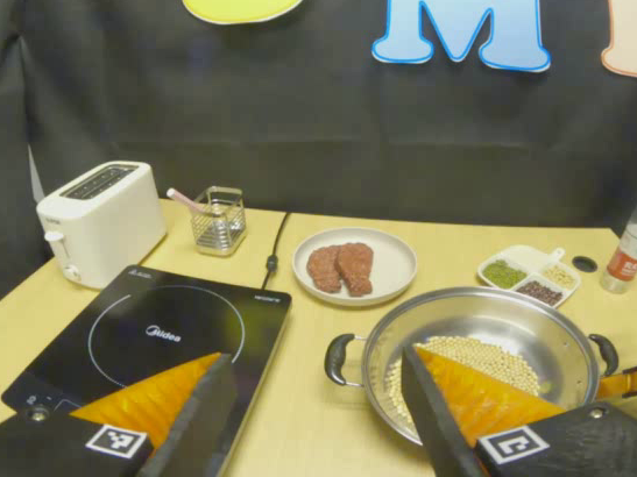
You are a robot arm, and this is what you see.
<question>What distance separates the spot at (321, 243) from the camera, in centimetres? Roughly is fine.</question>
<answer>It's 72 centimetres away.</answer>
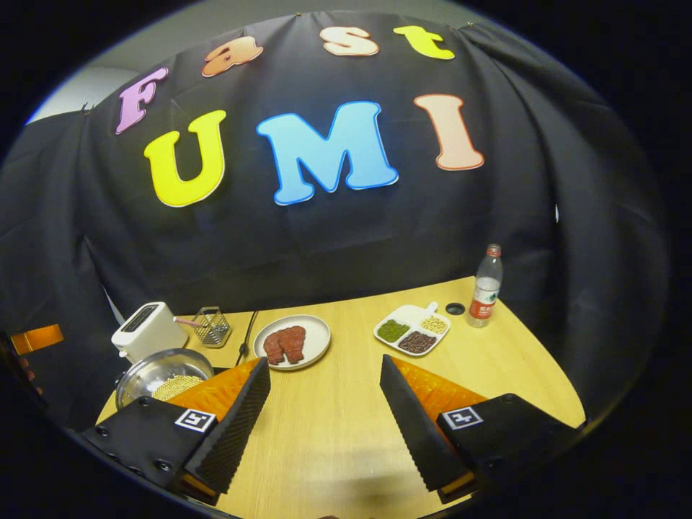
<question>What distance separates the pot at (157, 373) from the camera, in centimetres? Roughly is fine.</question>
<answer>It's 33 centimetres away.</answer>
